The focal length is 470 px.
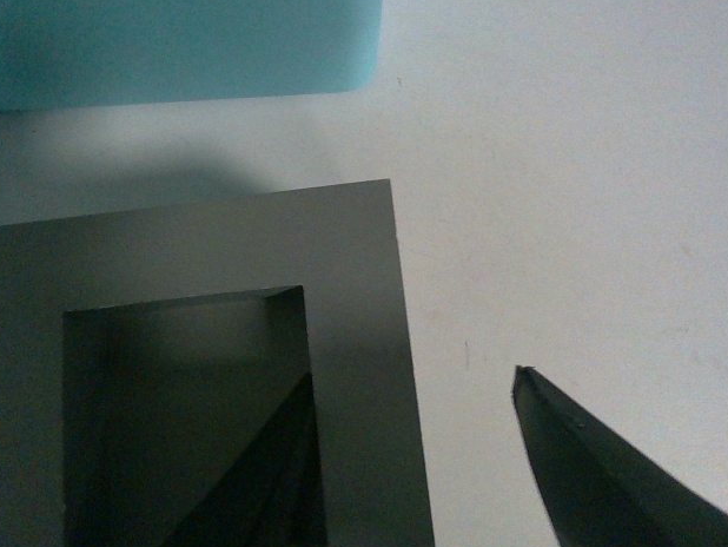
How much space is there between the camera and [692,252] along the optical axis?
0.176 meters

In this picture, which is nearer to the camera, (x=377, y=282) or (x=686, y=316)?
(x=377, y=282)

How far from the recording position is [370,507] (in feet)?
0.263

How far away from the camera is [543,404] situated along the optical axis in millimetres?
92

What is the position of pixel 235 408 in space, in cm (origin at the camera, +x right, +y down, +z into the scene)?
(-2.9, 3.0, 10.3)

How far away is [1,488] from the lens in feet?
0.267

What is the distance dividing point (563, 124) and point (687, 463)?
13.3 cm

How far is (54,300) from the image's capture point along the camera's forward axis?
0.281ft

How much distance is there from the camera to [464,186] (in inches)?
7.15

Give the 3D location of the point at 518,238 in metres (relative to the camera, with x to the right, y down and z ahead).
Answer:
(0.059, -0.013, 0.178)

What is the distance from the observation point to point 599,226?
0.584ft

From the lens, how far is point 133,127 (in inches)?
7.52

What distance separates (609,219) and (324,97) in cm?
12.1

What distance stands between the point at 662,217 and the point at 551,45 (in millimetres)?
81

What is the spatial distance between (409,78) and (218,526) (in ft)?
0.574

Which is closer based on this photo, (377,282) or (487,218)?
(377,282)

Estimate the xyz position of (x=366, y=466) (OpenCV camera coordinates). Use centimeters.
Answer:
(0.0, 3.4, 8.2)

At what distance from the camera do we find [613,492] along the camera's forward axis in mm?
71

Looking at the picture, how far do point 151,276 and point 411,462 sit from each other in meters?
0.058

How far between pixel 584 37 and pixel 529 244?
3.56 inches
